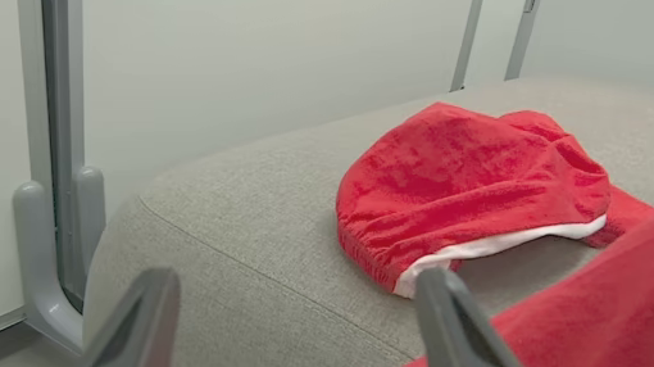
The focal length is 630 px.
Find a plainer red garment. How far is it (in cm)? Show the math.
Pixel: (475, 182)
Opposite edges: (337, 222), (588, 156)
Span in pixels = sqrt((588 - 337)^2 + (222 - 156)^2) = 260 px
Actual span ≈ 17.7 cm
Distance = focal length * actual span / span in pixels = 630 * 17.7 / 260 = 42.9 cm
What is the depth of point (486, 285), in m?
0.382
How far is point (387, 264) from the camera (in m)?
0.367
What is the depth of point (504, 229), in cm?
35.2
